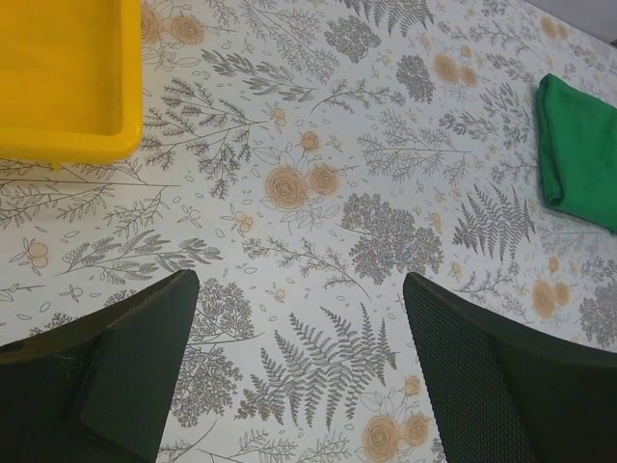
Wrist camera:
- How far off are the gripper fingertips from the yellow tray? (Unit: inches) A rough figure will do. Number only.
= 10
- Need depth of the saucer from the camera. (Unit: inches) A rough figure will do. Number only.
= not in this picture
